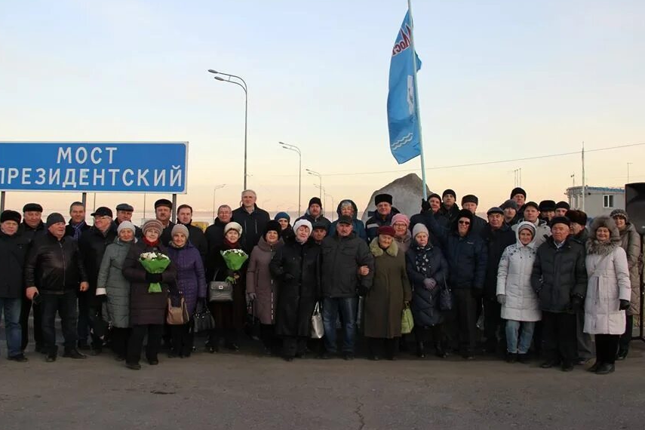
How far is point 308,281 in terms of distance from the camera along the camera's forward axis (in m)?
7.38

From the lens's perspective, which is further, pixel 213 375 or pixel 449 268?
pixel 449 268

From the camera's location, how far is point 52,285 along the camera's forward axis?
6.96m

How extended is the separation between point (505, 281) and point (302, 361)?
8.64 ft

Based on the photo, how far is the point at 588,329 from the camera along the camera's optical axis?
6651 millimetres

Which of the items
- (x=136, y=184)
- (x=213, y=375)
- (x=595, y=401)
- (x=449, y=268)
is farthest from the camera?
(x=136, y=184)

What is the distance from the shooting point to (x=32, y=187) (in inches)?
428

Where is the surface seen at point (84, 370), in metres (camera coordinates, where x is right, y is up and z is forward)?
(-2.62, -1.71, 6.56)

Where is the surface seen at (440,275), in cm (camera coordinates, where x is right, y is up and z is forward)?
(146, -75, 737)

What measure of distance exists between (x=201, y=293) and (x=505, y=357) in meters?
3.81

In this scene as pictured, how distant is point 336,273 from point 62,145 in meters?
6.31

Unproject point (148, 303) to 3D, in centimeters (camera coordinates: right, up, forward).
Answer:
(-200, -102, 685)

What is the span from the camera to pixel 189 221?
812 cm

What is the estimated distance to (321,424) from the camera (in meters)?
4.77

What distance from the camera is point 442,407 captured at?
5247 millimetres

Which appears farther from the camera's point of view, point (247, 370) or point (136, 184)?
point (136, 184)

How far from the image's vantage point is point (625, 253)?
6.68 m

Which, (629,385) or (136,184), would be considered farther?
(136,184)

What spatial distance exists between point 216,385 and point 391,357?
7.69 ft

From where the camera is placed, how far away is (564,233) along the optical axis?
689 cm

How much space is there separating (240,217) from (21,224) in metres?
2.85

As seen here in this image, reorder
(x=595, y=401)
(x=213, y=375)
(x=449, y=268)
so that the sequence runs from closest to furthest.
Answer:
(x=595, y=401), (x=213, y=375), (x=449, y=268)

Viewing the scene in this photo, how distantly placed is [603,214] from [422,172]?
4006 mm
